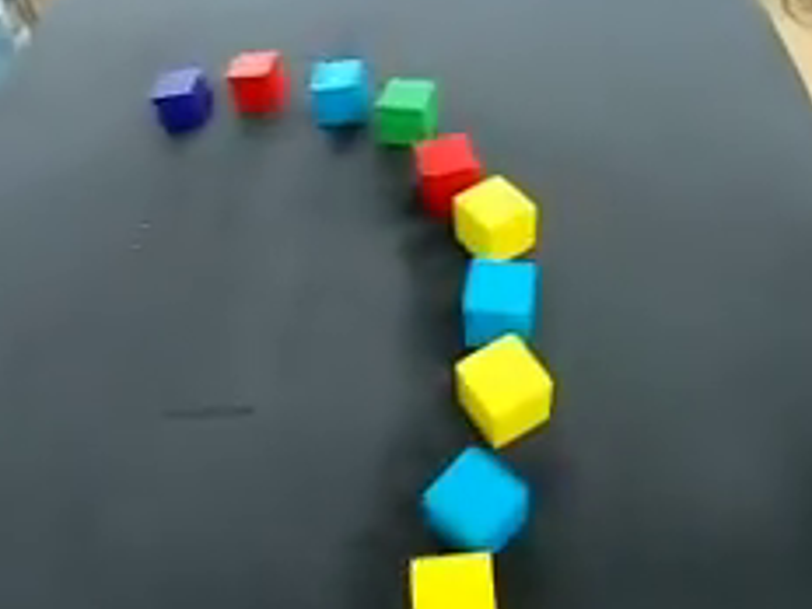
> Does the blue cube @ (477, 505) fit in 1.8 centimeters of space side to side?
no
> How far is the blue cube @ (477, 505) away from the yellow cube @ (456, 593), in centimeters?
3.5
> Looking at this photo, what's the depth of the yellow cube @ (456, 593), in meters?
0.266
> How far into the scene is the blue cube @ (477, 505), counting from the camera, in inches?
11.1
